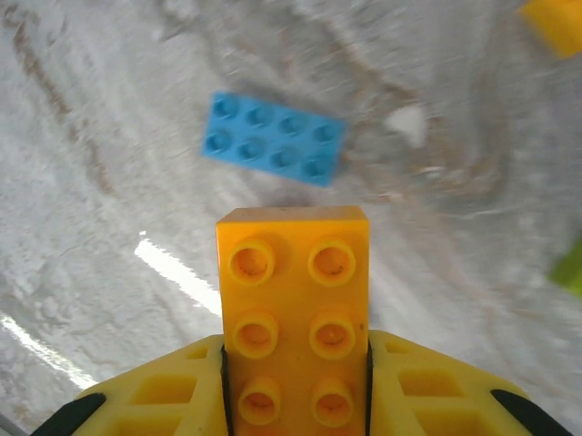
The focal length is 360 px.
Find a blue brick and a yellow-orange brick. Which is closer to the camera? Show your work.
Blue brick: pixel (253, 133), depth ≈ 16.6 cm
Yellow-orange brick: pixel (294, 262), depth ≈ 7.5 cm
Depths: 7.5 < 16.6
Closer to the camera: yellow-orange brick
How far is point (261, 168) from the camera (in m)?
0.168
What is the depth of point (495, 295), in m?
0.185
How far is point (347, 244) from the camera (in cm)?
7.3
